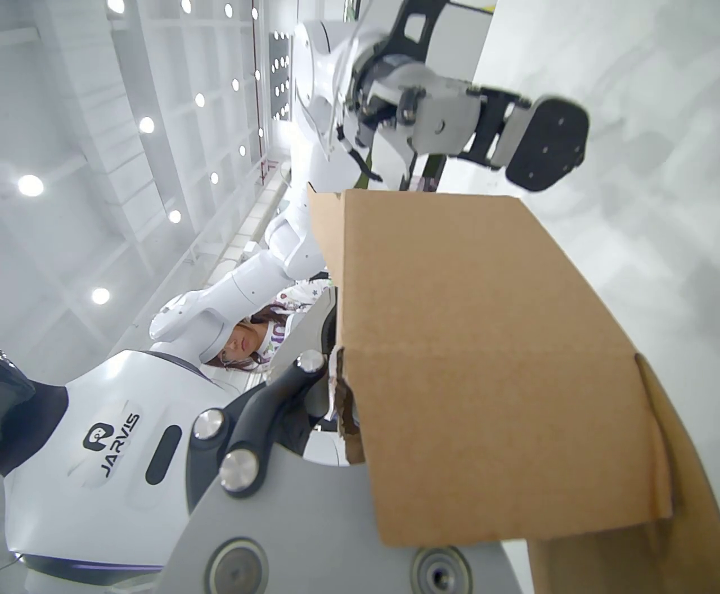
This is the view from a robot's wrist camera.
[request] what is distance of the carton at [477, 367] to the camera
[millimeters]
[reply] 58 millimeters or so.
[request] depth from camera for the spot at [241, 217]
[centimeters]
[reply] It's roughly 624.2 centimeters from the lens.
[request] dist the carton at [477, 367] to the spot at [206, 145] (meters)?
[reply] Approximately 6.302 meters.
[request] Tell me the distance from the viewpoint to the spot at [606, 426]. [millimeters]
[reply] It's about 53 millimeters away.
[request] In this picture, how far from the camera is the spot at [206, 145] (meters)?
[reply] The depth is 5.008 meters.
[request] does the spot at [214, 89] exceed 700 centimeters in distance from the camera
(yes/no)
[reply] No
